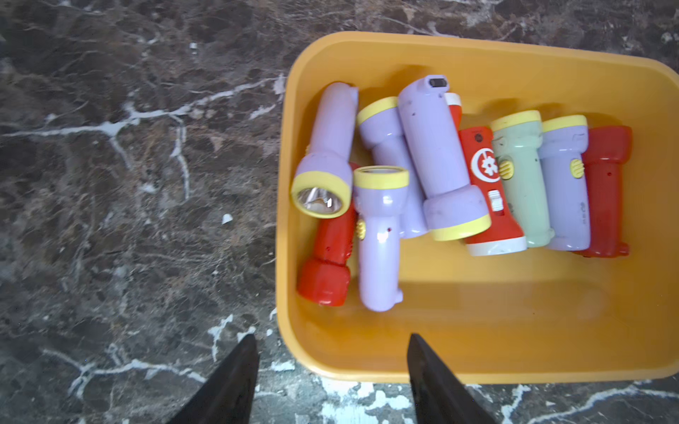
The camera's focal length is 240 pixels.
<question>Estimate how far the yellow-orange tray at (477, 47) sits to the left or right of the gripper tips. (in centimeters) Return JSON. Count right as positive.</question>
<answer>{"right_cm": 11.6}</answer>
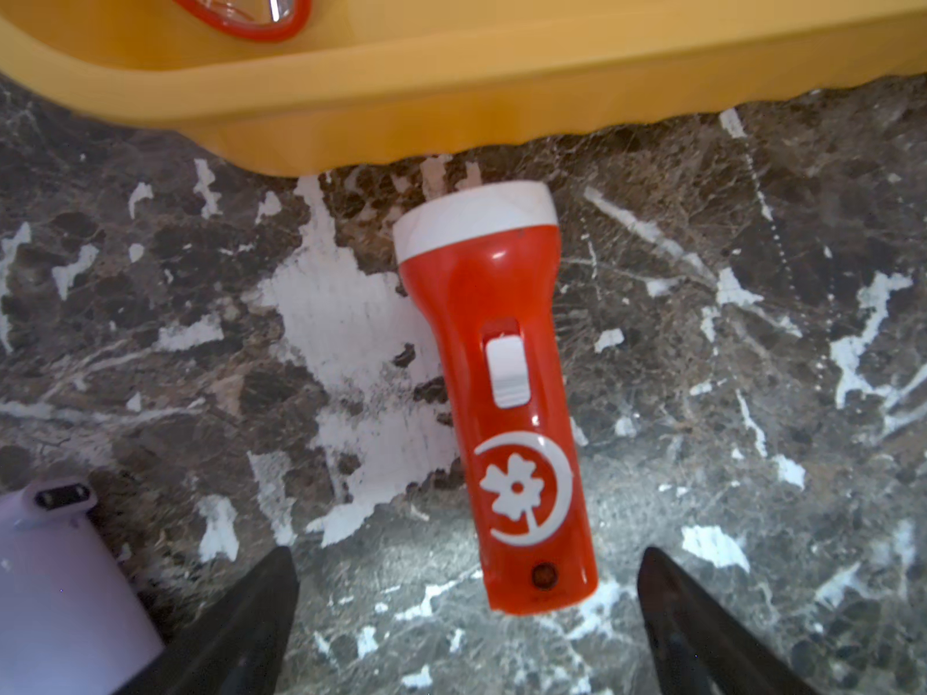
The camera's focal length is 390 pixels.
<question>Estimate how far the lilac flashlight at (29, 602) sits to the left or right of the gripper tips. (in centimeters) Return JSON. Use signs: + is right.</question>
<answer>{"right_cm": -12.7}</answer>
